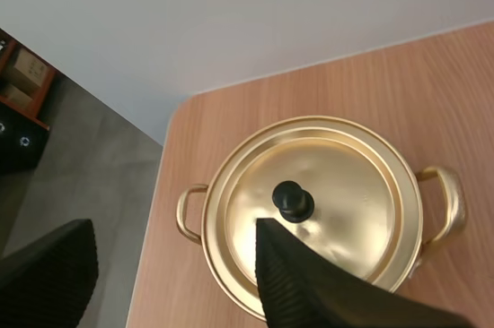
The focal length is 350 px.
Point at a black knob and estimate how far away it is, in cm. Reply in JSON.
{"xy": [292, 202], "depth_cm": 24.7}
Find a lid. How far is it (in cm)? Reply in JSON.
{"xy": [341, 191], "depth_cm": 25.8}
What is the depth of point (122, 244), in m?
1.409
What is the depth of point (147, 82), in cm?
48.9
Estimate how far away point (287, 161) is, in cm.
29.4
